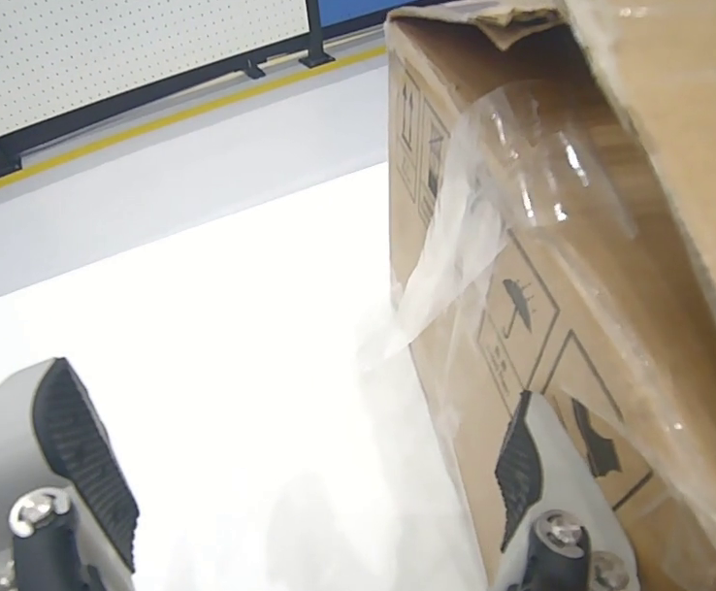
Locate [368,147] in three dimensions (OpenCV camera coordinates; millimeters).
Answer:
(32, -528, 1784)

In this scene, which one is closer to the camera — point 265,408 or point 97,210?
point 265,408

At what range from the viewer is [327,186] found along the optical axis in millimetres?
434

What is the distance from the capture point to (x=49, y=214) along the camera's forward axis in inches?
63.83

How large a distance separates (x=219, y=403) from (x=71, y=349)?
132 mm

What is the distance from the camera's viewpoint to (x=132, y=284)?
35.8cm

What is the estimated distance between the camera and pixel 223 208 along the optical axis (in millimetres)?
1566

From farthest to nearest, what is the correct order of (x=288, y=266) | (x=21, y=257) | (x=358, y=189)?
(x=21, y=257)
(x=358, y=189)
(x=288, y=266)

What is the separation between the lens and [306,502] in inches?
8.86

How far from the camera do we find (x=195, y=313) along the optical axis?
33.0cm

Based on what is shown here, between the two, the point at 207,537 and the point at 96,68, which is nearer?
the point at 207,537

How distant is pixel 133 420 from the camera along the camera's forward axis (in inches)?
10.49

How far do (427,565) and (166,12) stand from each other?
2351 mm

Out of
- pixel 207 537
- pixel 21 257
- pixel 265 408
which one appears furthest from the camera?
pixel 21 257

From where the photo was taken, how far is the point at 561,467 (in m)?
0.094

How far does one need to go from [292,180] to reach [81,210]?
771mm

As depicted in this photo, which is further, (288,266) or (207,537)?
(288,266)

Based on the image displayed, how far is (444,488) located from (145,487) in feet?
0.536

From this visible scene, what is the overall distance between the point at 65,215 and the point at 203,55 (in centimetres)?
101.6

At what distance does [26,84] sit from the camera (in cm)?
182.6

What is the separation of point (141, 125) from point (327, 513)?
225.0 cm

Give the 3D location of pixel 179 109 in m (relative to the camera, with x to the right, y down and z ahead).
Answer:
(-0.802, -0.841, 2.148)

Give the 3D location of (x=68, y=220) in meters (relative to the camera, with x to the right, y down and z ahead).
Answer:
(-1.024, -0.276, 1.586)
